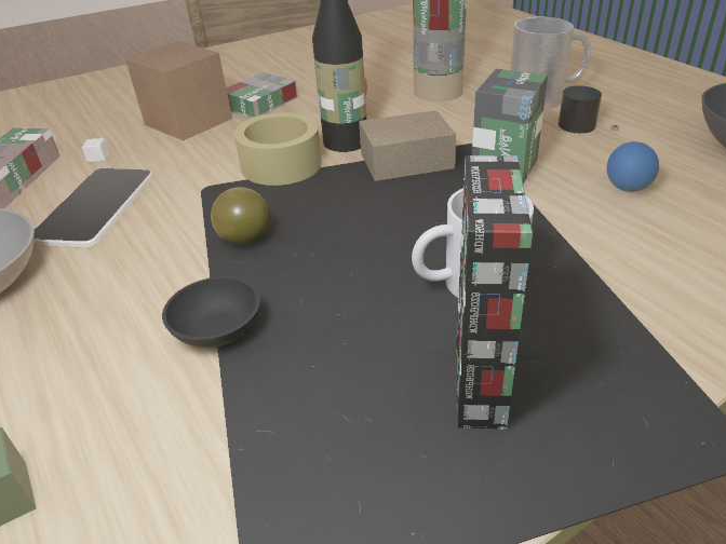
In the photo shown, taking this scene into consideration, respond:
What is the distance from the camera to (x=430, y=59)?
89.2 cm

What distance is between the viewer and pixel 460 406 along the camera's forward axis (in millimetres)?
438

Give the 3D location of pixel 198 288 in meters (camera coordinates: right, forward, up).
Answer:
(-0.146, 0.567, -0.015)

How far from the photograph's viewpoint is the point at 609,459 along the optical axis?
0.423 metres

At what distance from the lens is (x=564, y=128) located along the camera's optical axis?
2.726ft

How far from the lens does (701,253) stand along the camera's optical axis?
0.602 metres

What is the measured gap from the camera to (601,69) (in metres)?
1.003

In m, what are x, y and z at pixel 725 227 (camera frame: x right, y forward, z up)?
(0.386, 0.634, 0.048)

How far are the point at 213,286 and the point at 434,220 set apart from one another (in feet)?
0.805

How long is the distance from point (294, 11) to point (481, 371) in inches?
62.97

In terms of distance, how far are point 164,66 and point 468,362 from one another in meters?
0.614

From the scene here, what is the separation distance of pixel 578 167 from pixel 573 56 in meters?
0.405

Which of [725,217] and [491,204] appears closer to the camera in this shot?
[491,204]

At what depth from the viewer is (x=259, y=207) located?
62.7 cm

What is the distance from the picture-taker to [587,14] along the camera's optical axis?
146.7 cm

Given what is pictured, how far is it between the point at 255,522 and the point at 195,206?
0.415 meters

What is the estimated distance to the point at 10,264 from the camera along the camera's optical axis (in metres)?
0.578

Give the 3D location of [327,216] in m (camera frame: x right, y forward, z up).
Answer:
(-0.038, 0.691, 0.061)

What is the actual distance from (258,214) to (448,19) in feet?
1.424
